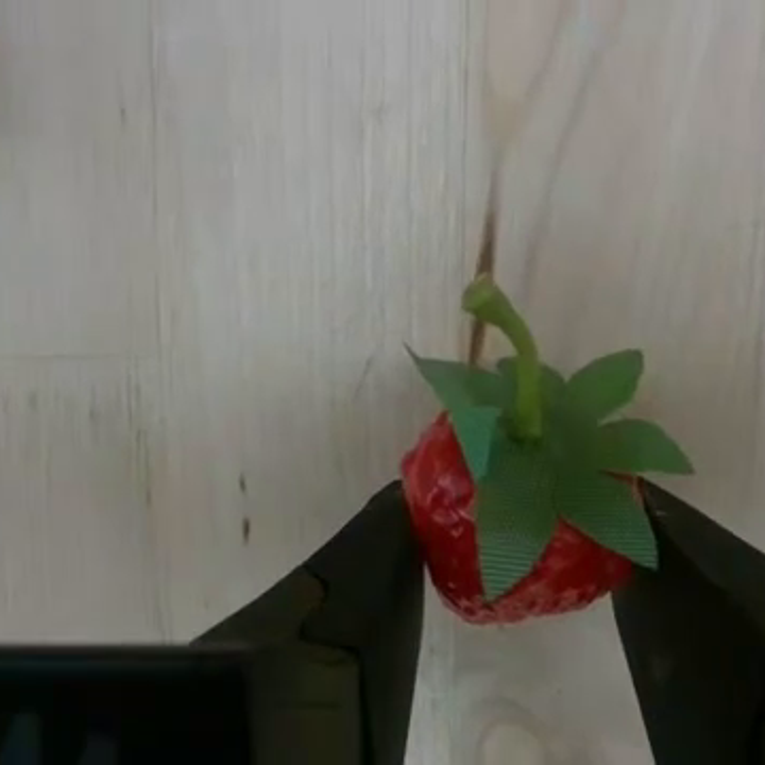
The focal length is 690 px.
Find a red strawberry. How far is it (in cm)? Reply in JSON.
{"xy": [534, 532], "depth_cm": 7.2}
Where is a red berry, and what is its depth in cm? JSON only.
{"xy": [581, 570], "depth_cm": 7.7}
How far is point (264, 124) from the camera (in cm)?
9.8
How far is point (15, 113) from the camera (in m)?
0.099
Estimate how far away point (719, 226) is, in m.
0.097
